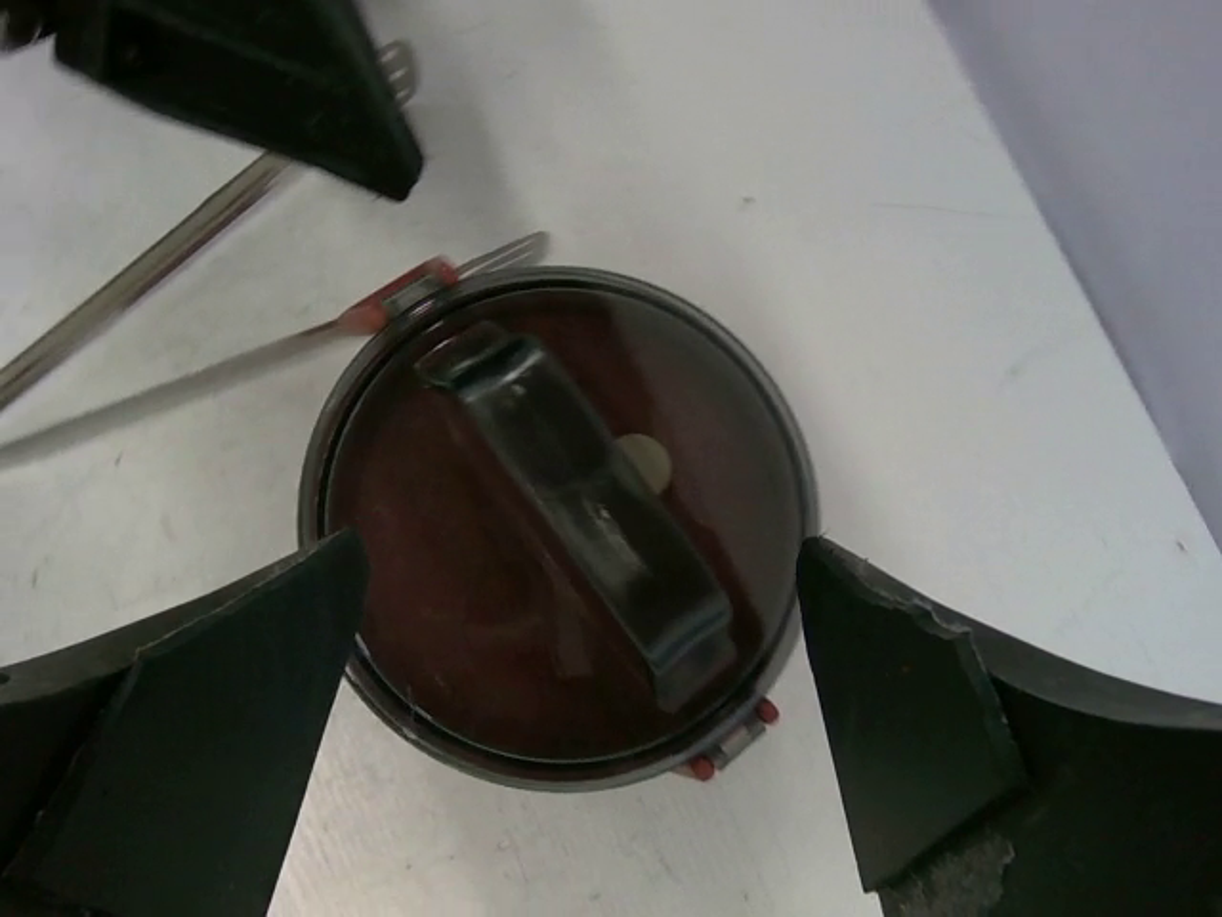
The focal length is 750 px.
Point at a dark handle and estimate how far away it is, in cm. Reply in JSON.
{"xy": [655, 583], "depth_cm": 17.4}
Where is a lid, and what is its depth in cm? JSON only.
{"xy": [566, 469], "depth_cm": 17.5}
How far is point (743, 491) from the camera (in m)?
0.217
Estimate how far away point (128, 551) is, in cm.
31.8
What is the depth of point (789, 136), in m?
0.412
